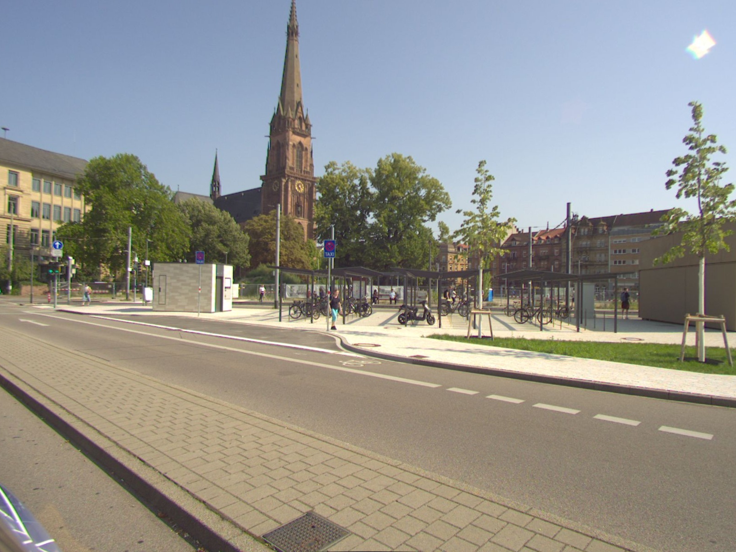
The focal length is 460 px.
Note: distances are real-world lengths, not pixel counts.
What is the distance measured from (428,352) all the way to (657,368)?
4.77 m

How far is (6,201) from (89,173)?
48.5 feet

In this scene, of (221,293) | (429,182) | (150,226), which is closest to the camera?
(221,293)

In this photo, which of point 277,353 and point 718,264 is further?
point 718,264

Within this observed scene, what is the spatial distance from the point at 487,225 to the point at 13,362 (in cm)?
1285

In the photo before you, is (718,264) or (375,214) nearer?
(718,264)

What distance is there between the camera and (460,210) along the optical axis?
51.6 ft

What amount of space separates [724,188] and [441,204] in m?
54.9

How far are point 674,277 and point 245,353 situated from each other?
22.7 m

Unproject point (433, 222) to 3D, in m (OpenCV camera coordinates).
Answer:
(9.34, -7.43, 65.41)

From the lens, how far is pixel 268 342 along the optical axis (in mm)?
13419

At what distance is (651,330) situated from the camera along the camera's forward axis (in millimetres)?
20118

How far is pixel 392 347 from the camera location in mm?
12010

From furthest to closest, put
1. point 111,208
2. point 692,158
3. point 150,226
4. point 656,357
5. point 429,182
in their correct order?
point 150,226
point 111,208
point 429,182
point 656,357
point 692,158

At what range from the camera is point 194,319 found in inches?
883

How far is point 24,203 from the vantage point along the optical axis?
2866 inches

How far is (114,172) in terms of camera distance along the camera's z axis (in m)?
66.3

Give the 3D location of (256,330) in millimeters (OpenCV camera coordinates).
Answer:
(-4107, 1974, 16974)

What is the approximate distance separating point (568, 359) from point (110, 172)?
70753 millimetres

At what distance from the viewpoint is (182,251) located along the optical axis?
76.0 m

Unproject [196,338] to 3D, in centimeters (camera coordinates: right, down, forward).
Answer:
(-528, 188, 1419)

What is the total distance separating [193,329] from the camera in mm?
17592

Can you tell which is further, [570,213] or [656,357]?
[570,213]
